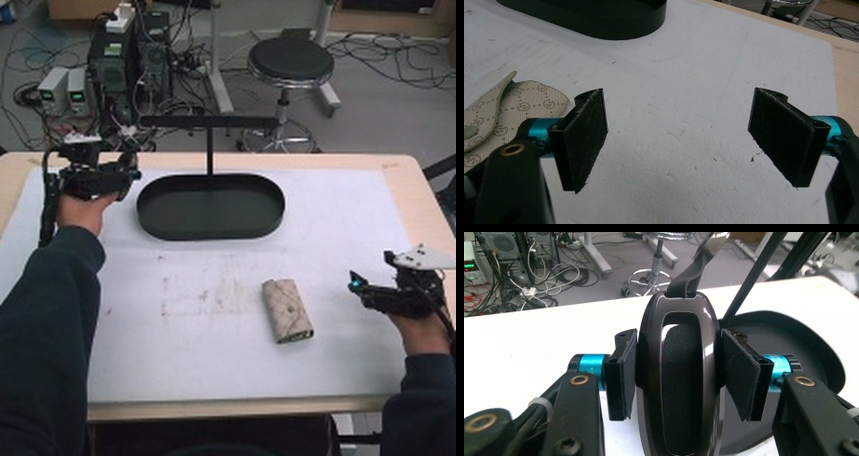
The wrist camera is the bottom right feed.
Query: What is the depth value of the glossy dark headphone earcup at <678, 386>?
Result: About 9.9cm.
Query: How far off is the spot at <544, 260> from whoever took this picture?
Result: It's 128.5cm away.
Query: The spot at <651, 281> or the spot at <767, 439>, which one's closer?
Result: The spot at <767, 439>, by the look of it.
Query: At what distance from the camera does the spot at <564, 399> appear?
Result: It's about 6.3cm away.
